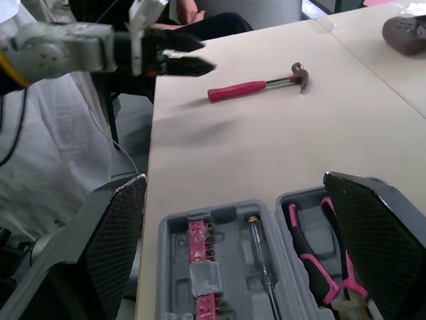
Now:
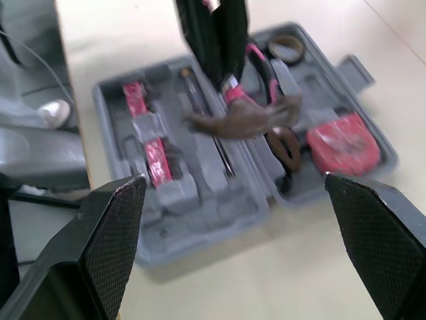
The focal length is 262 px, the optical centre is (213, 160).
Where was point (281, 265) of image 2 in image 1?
out of view
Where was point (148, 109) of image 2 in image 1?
[207, 254]
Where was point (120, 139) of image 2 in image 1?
[175, 280]
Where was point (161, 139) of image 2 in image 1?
[215, 294]
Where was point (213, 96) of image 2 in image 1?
[279, 254]
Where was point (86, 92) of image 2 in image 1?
[155, 219]
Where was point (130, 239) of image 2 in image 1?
on the gripper
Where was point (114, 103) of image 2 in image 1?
[178, 236]
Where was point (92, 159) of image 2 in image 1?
[143, 298]
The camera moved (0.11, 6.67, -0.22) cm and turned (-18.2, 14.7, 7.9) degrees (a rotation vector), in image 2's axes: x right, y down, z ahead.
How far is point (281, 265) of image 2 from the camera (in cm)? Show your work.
Same point in image 1: out of view, so can't triangulate
Estimated depth ≈ 21.5 cm
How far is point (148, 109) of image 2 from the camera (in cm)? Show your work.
Same point in image 1: (207, 254)
Lens distortion: small
Without the rotation = (207, 254) rotated by (18.2, -14.7, -7.9) degrees = (147, 173)
Parallax in y = 173 − 109 = 64 px
Pixels from centre = 173 − 160 = 13 px
Depth = (focal length × move down − pixels from centre × move ahead) / parallax = (262 × 6.67 − 13 × (-0.22)) / 64 = (1747.54 − (-2.86)) / 64 = 1750.4 / 64 = 27.4 cm
